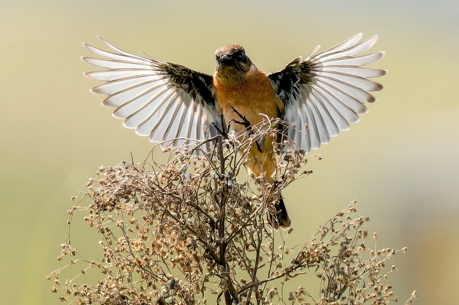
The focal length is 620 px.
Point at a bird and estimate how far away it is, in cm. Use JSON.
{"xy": [240, 95], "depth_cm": 39.7}
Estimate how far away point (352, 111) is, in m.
0.411
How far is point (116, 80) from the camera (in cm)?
40.6
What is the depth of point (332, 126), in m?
0.418
